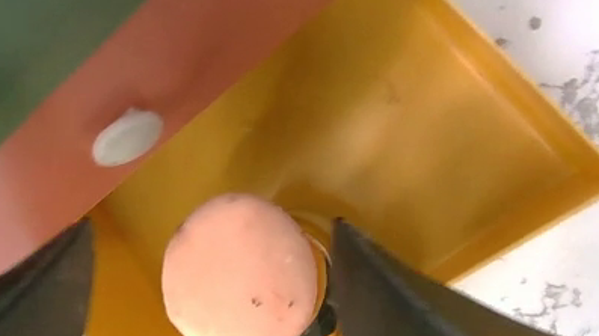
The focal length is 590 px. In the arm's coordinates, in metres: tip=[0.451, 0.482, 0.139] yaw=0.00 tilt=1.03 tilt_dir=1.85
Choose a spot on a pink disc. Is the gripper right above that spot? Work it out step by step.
Pink disc: pixel (240, 277)
Where the gripper would land: (280, 232)
Offset right in the image ≈ -0.014 m
Offset up in the image ≈ -0.015 m
Image right, in the arm's axes = (cos(yaw), sin(yaw)) = (cos(0.00), sin(0.00)) = (1.000, 0.000)
Image up, in the arm's axes = (-sin(yaw), cos(yaw)) = (0.000, 1.000)
Move = offset right * image right + offset up * image up = -0.014 * (1.000, 0.000) + (-0.015) * (0.000, 1.000) = (-0.014, -0.015) m
Target = tip + move = (0.451, 0.482) + (-0.014, -0.015) = (0.437, 0.467) m
Distance to move = sqrt((-0.014)^2 + (-0.015)^2) = 0.021 m
Lined up (within 0.02 m)? 0.021 >= 0.02, so no
